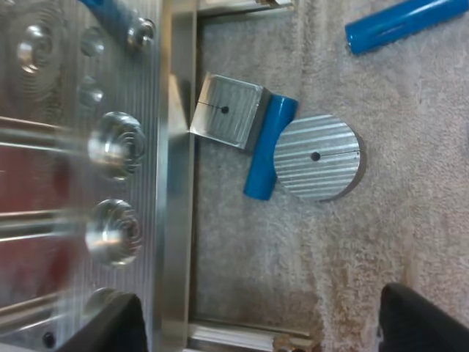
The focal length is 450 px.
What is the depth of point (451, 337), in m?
0.07
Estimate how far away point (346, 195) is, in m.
0.27
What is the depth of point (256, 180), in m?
0.28
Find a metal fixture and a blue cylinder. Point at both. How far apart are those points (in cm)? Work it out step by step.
Metal fixture: pixel (318, 157), depth ≈ 25.0 cm
Blue cylinder: pixel (281, 110), depth ≈ 26.9 cm
Difference in the image plane ≈ 3.5 cm
Depth difference = 26.9 − 25.0 = 1.9 cm
Distance = √(difference in the image plane² + depth difference²) = √(3.5² + 1.9²) = 4.0 cm
